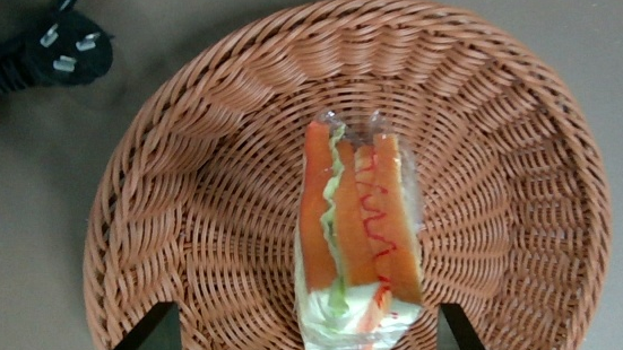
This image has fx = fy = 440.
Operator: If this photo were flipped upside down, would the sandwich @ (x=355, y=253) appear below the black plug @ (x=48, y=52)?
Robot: no
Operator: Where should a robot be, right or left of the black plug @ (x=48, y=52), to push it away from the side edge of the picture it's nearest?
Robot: left
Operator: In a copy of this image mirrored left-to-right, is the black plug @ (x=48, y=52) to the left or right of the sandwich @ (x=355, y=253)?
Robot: right
